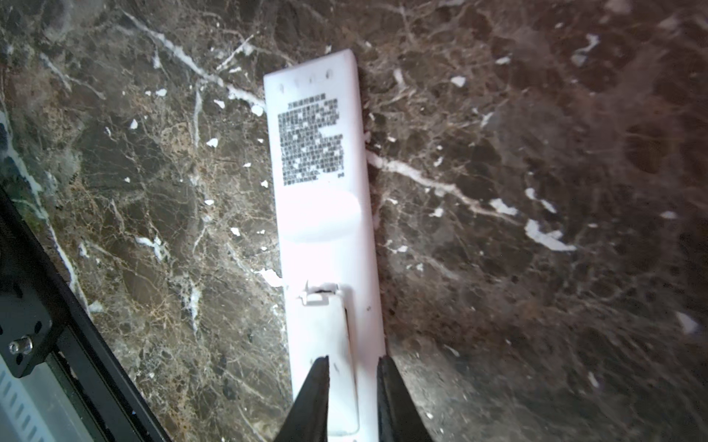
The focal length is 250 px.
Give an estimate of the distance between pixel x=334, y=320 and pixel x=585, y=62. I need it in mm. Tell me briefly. The distance separating pixel x=334, y=320 and pixel x=585, y=62 is roughly 151 mm.
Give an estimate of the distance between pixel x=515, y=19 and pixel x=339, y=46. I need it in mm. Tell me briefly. The distance separating pixel x=515, y=19 and pixel x=339, y=46 is roughly 84 mm.
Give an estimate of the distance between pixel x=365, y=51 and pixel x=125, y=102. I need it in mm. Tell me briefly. The distance separating pixel x=365, y=51 and pixel x=125, y=102 is roughly 174 mm.
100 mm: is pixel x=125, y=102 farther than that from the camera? Yes.
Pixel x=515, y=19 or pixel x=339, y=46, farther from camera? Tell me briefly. Depth comparison of pixel x=515, y=19 and pixel x=339, y=46: the farther is pixel x=339, y=46.
